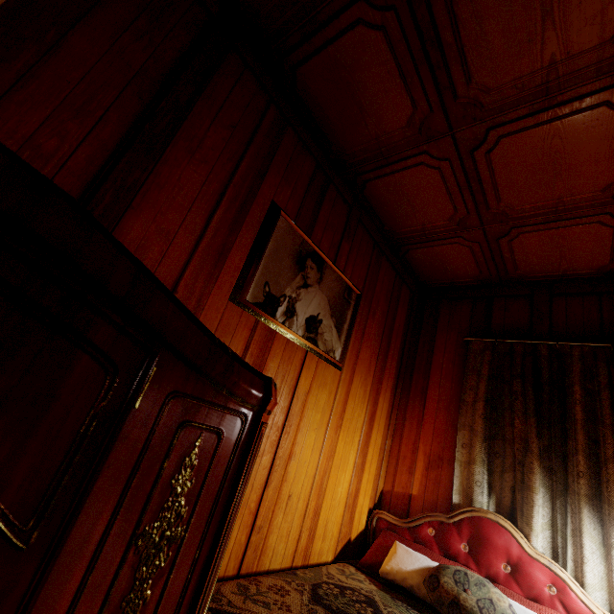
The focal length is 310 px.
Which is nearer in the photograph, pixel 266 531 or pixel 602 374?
pixel 266 531

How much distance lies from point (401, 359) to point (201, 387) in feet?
8.11

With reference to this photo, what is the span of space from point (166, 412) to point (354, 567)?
2004 millimetres

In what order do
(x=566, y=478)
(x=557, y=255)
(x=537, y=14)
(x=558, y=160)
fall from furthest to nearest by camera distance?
(x=557, y=255) → (x=566, y=478) → (x=558, y=160) → (x=537, y=14)

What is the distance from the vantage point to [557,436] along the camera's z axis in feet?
6.86

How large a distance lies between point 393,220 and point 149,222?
1.88m

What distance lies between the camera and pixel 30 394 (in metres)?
0.55

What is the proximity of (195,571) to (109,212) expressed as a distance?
116 cm

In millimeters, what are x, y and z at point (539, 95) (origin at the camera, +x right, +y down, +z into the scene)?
(1099, -999, 1450)

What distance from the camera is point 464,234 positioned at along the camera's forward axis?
7.88ft

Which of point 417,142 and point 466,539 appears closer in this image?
point 417,142

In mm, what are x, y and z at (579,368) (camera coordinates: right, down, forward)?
(1912, 433, 2150)

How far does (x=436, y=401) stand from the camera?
270 cm

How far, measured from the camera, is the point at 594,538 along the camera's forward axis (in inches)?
69.6

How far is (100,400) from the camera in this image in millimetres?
633

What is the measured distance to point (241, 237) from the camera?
156cm

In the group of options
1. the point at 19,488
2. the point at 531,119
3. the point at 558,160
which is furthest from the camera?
the point at 558,160

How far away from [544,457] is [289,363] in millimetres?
1803

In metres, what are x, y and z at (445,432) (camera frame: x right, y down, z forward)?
(1.15, 1.04, 2.55)

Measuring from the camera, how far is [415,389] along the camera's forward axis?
9.39ft

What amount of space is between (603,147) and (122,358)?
231 centimetres

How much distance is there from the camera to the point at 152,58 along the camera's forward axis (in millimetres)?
1240

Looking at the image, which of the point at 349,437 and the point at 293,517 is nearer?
the point at 293,517
